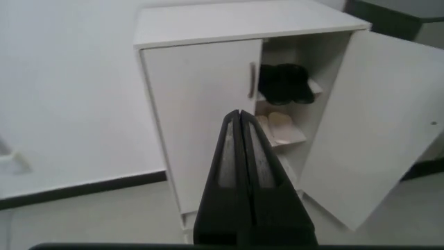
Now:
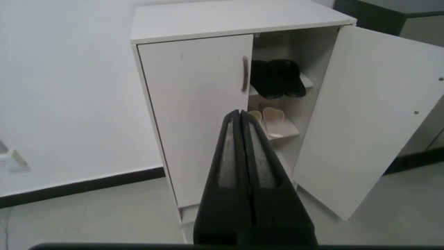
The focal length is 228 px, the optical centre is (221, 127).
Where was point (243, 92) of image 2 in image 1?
[250, 98]
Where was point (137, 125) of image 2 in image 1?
[141, 128]
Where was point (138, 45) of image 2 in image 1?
[142, 50]
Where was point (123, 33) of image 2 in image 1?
[128, 36]
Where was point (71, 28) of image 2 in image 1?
[75, 30]
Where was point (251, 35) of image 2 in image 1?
[260, 39]
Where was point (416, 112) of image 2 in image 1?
[434, 123]
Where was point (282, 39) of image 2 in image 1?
[290, 43]
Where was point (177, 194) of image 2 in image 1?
[180, 198]
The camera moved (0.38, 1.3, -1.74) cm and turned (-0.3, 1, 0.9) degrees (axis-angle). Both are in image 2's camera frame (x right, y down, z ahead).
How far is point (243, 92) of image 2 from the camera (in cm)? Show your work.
Match in image 1: (250, 98)
Lens distortion: small
Corrected for the turn = (250, 98) rotated by (0.3, -1, -0.9) degrees = (246, 96)
Parallax in y = 96 - 92 = 4 px, too small to triangulate
Depth by eye ≈ 53.1 cm
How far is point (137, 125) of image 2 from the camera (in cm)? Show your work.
Match in image 1: (141, 128)
Lens distortion: small
Corrected for the turn = (141, 128) rotated by (0.3, -1, -0.9) degrees = (137, 128)
Parallax in y = 128 - 125 = 3 px, too small to triangulate
Depth by eye ≈ 82.9 cm
